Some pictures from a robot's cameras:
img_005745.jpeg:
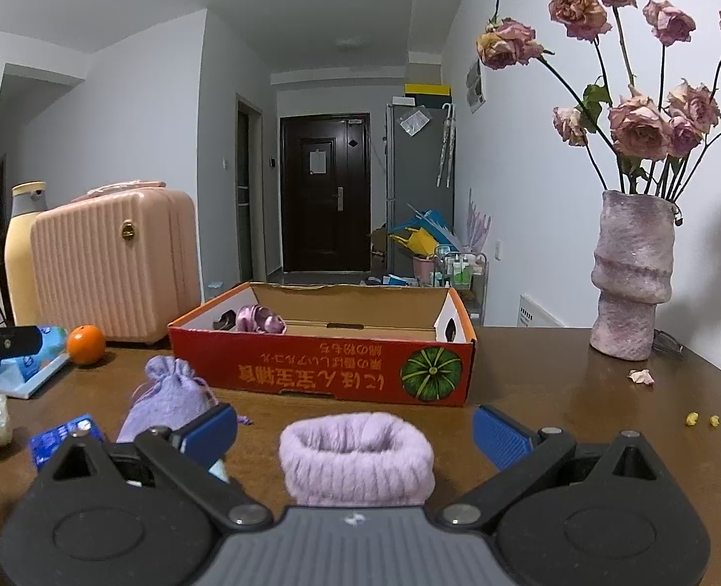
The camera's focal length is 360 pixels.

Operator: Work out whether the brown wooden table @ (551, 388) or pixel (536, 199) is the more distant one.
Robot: pixel (536, 199)
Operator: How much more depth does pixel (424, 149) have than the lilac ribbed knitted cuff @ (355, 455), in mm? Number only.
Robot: 2631
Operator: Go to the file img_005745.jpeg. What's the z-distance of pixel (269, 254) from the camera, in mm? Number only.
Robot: 4483
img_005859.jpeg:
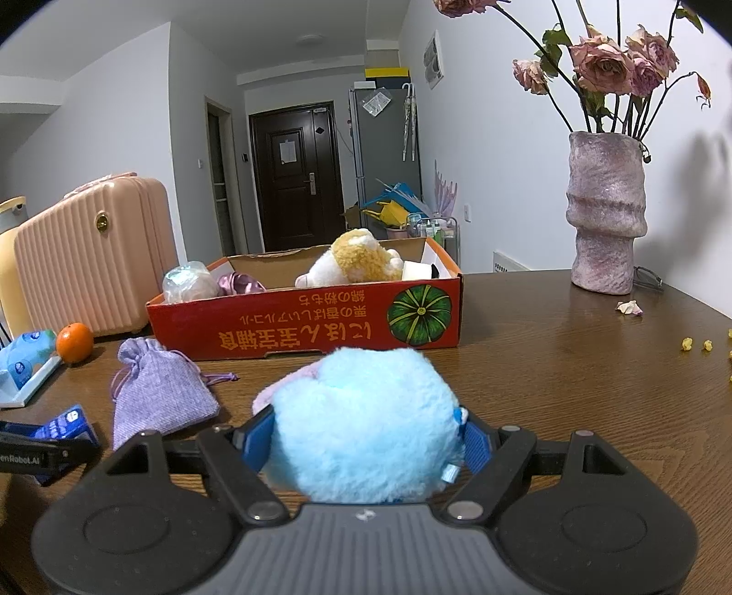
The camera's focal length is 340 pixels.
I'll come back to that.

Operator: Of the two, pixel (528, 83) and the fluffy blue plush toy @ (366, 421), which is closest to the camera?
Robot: fluffy blue plush toy @ (366, 421)
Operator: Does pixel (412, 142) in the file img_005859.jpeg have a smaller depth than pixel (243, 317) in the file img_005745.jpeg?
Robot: No
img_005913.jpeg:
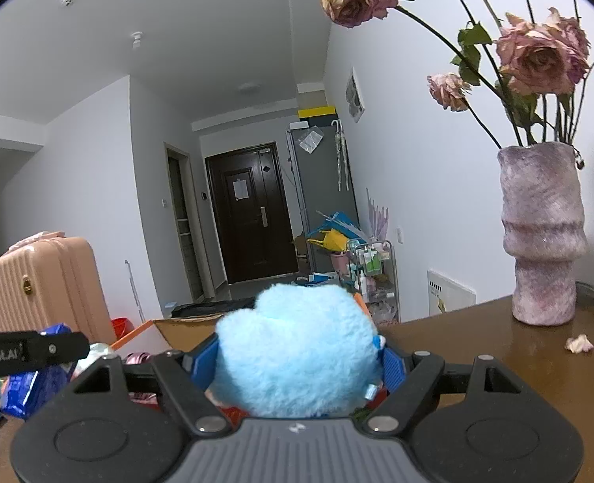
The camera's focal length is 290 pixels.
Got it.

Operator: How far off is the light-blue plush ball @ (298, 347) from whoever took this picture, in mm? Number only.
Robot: 109
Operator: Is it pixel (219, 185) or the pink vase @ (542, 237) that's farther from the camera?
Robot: pixel (219, 185)
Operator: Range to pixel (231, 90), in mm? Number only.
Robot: 3487
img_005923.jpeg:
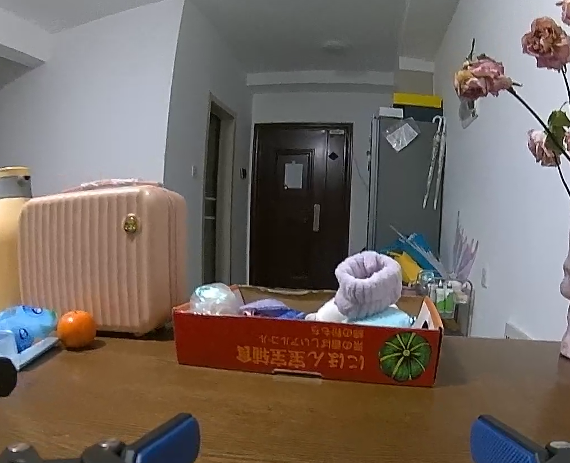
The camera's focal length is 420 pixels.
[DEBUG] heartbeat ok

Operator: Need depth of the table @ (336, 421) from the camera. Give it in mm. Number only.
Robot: 358
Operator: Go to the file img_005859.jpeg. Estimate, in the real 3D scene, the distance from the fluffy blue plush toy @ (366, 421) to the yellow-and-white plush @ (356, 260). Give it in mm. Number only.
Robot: 298
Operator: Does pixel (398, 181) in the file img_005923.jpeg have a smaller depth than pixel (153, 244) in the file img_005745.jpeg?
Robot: No
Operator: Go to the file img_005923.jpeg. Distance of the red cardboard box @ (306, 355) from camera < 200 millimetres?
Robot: No
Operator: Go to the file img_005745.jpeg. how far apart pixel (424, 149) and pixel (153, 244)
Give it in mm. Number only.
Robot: 2761
